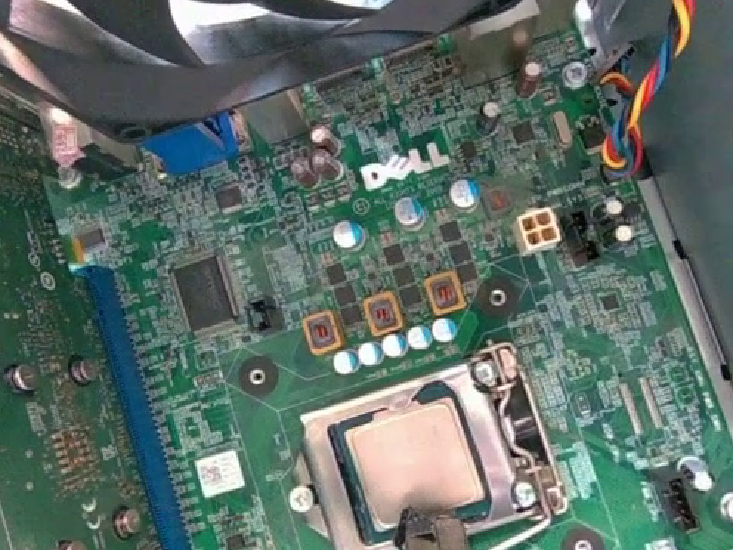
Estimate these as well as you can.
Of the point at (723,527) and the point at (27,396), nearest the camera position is the point at (27,396).
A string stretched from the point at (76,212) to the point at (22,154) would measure 0.03 m.
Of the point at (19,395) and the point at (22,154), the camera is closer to the point at (19,395).
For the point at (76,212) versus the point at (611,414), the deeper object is the point at (76,212).
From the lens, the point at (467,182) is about 0.17 m away.
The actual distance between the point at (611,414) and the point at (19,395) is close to 0.15 m.
